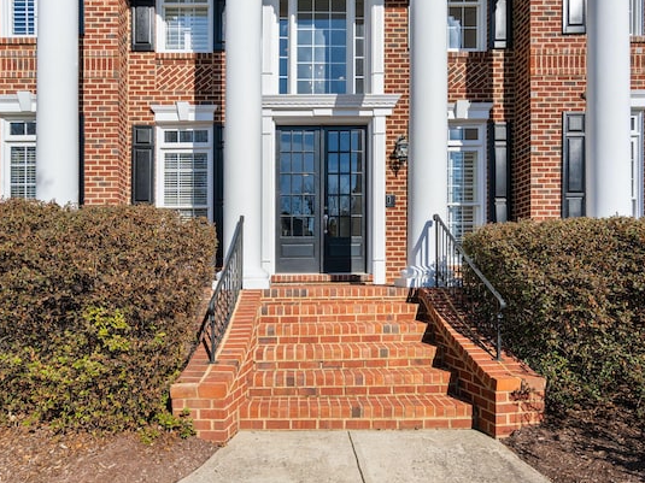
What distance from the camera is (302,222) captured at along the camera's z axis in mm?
7655

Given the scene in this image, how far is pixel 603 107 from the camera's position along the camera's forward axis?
231 inches

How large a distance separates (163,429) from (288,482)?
3.56 ft

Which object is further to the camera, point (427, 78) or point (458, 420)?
point (427, 78)

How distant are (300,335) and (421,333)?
1.25 meters

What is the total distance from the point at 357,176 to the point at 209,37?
10.0 feet

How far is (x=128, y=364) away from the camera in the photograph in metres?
3.74

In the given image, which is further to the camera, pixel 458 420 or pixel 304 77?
pixel 304 77

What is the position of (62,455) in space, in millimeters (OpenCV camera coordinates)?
(-1773, 1465, 3465)

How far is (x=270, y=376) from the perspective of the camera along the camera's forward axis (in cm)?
444

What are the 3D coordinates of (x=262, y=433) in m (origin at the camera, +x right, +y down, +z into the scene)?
(-0.48, 1.54, 4.00)

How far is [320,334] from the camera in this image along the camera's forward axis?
16.7ft

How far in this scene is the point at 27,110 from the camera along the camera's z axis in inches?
292

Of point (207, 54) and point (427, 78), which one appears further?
point (207, 54)

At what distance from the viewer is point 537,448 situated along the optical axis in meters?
3.58

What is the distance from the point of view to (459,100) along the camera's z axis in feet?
24.3

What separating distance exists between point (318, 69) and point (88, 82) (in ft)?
10.9

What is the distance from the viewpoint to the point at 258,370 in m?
4.65

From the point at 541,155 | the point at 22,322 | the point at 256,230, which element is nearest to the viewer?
the point at 22,322

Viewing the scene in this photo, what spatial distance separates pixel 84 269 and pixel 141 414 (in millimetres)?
1170

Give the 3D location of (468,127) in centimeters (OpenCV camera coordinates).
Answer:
(226, -177, 756)

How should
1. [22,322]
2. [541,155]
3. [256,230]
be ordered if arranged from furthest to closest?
[541,155]
[256,230]
[22,322]

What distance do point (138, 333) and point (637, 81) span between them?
7.51 metres
